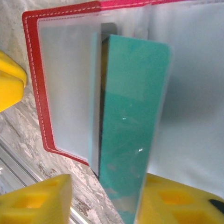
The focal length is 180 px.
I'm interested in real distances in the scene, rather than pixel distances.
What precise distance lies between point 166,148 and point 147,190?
3.4 centimetres

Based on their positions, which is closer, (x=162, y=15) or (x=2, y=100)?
(x=162, y=15)

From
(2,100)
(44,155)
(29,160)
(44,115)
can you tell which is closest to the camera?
(2,100)

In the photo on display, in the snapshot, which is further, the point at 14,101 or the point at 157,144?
the point at 14,101

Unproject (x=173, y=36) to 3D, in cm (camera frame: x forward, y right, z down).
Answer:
(8.1, 2.7, -3.3)

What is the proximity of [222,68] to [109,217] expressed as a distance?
13.8cm

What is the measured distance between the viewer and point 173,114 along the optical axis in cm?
9.3

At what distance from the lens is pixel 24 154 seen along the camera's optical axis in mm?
198

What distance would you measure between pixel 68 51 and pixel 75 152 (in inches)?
3.02

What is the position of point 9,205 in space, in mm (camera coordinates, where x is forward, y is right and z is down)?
(60, -35, 32)

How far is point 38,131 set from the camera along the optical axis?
0.547 ft

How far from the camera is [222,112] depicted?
0.081 meters

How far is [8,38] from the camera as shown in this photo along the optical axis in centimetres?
14.5

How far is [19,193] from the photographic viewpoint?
0.222 ft

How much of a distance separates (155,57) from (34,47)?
0.310ft

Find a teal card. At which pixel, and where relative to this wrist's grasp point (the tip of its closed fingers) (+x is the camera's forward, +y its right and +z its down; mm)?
(132, 116), offset (-24, 13, -34)

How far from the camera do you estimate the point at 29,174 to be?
21.0 centimetres

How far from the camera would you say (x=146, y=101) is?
0.214ft
